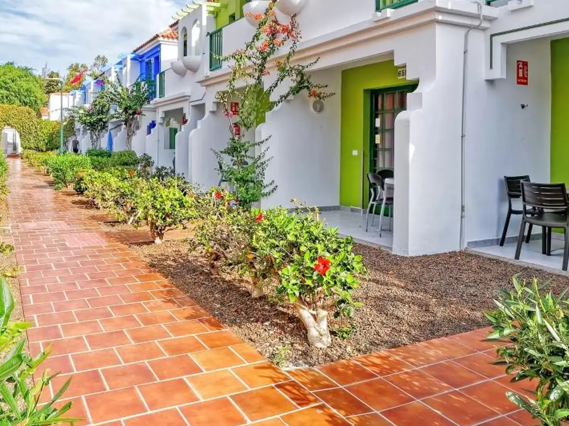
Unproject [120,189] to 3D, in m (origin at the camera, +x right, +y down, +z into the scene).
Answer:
(-3.58, -0.54, 11.15)

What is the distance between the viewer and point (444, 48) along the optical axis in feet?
26.3

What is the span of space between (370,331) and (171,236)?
5519 millimetres

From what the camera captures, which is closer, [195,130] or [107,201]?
[107,201]

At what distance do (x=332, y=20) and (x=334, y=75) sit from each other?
2.93 metres

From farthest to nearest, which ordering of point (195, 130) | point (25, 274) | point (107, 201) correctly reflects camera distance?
point (195, 130) → point (107, 201) → point (25, 274)

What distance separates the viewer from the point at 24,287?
634 centimetres

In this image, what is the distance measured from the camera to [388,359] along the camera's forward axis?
15.4 ft

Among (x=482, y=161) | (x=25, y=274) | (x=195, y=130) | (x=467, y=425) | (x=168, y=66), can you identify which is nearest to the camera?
(x=467, y=425)

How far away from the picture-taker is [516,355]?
9.10 ft

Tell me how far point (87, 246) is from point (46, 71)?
55.2m

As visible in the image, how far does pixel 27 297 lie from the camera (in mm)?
5938

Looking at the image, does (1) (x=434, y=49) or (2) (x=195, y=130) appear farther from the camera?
(2) (x=195, y=130)

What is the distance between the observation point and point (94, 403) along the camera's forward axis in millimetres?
3690

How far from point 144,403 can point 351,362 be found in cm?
173

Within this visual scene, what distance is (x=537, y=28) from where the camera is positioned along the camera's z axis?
7.96m

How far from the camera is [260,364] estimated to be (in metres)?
4.48

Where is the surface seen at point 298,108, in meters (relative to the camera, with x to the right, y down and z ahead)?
(0.25, -2.42, 12.05)

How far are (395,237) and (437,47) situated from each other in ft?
9.51

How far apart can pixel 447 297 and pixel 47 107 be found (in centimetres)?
5472

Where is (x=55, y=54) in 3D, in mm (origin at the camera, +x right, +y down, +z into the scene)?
(-25961, -17948, 55768)

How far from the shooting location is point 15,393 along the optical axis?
161 cm

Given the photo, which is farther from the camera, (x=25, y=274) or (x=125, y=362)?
(x=25, y=274)
